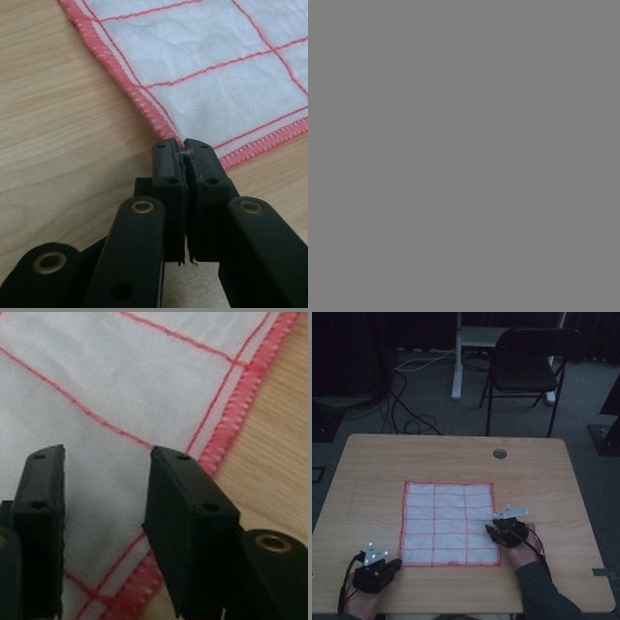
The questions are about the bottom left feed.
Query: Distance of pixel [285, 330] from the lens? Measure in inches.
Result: about 6.4in
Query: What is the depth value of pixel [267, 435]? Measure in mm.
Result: about 137mm
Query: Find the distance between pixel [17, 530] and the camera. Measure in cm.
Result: about 6.8cm
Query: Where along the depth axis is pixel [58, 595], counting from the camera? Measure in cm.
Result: about 7.6cm
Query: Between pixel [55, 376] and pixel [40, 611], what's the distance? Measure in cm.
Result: about 8.5cm
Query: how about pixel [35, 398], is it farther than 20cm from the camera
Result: nope
